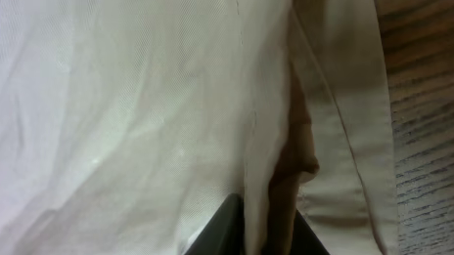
Q: What planar nudge makes the fingers point straight at the cloth seen at (120, 19)?
A: left by 60 millimeters and up by 44 millimeters
Q: How far must you still advance to be level with the cloth seen at (120, 19)?
A: about 69 millimeters
